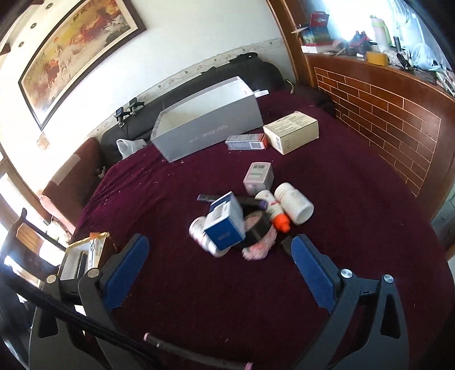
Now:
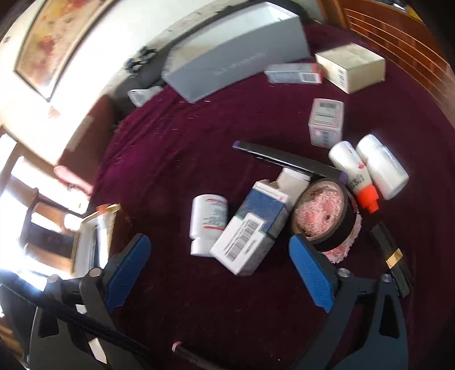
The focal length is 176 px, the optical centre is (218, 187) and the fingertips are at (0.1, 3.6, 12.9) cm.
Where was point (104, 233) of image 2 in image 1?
[93, 255]
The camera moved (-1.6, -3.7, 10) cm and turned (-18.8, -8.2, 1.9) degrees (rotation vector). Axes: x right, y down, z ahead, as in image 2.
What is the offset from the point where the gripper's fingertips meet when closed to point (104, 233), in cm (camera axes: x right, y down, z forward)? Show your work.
Match in image 1: (93, 255)
Lens distortion: too large to triangulate
Estimated depth ~ 26.5 cm
Right of the camera ~ -21.0 cm
Down from the camera ~ 8.6 cm
Offset = (right, down, depth) - fingertips = (-21.0, 8.6, 26.5) - (0.1, 3.6, 12.9) = (-21.1, 5.0, 13.6) cm
Would the fingertips close on that exact spot? no
